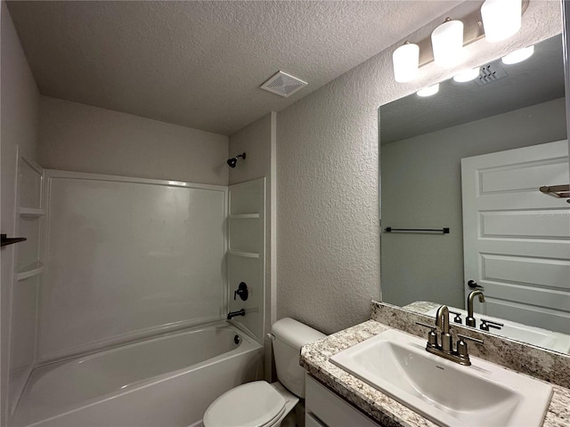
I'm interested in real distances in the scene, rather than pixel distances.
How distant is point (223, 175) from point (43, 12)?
1.72 meters

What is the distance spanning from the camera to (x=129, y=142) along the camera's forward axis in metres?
2.18

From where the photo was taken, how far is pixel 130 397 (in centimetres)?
144

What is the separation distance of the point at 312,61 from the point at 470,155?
3.22 ft

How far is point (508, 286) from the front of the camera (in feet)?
3.15

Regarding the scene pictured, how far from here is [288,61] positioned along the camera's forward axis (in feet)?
4.74

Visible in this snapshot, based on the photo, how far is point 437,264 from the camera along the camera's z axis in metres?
1.22

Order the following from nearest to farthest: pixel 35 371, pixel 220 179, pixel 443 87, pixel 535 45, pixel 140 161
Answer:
1. pixel 535 45
2. pixel 443 87
3. pixel 35 371
4. pixel 140 161
5. pixel 220 179

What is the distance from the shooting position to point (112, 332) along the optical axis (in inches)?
80.4

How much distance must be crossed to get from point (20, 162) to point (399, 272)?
2.12 meters

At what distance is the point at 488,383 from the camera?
82 centimetres

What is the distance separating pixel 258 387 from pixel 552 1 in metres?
2.25

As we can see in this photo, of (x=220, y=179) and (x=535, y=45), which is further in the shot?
(x=220, y=179)

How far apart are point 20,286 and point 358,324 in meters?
1.94

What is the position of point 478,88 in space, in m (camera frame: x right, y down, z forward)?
(0.83, -0.54, 1.06)

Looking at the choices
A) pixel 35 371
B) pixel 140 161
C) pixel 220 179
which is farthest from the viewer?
pixel 220 179

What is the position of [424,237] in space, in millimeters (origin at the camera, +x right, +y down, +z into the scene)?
(724, 127, 1281)

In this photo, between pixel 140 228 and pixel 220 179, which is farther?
pixel 220 179

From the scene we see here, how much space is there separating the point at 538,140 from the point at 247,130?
2.08 metres

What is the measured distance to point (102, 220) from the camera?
2.04 meters

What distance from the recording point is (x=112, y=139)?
210cm

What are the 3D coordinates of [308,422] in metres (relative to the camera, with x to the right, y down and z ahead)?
(0.10, 0.86, 1.01)

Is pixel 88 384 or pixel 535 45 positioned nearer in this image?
pixel 535 45
